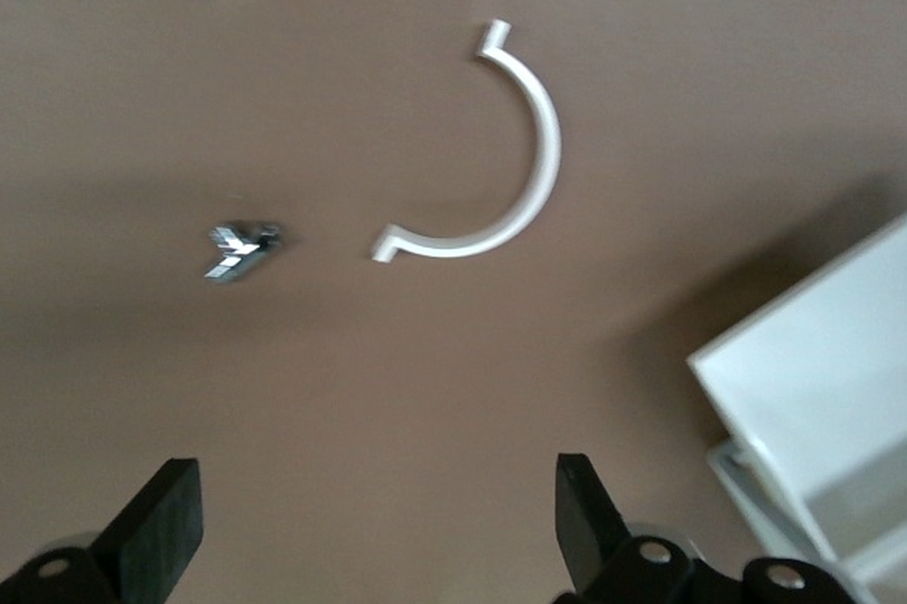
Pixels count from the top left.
Does the hand have to go higher or lower in its camera image to point at the white curved strip @ (395,238)?
[A] up
[B] down
Answer: A
